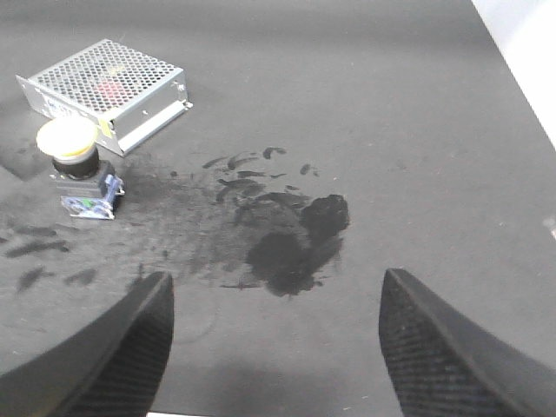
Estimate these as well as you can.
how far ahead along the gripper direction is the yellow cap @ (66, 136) 19.2 cm more.
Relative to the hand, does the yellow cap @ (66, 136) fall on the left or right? I'm going with left.
